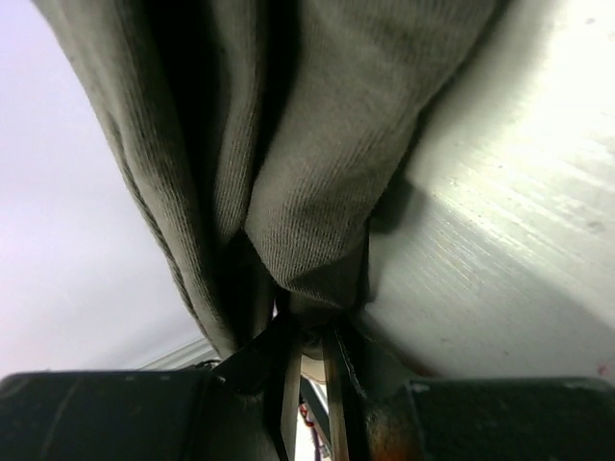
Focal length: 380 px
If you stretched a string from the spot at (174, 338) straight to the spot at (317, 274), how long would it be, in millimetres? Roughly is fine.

about 679 millimeters

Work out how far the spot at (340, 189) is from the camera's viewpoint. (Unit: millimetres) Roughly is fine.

about 82 millimeters

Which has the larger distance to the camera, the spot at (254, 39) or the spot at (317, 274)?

the spot at (317, 274)

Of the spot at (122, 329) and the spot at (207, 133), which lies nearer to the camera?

the spot at (207, 133)

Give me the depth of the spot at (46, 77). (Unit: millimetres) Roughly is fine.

about 402 millimeters

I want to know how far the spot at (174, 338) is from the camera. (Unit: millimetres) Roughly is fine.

about 704 millimeters

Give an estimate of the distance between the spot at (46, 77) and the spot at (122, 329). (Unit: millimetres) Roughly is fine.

about 405 millimeters

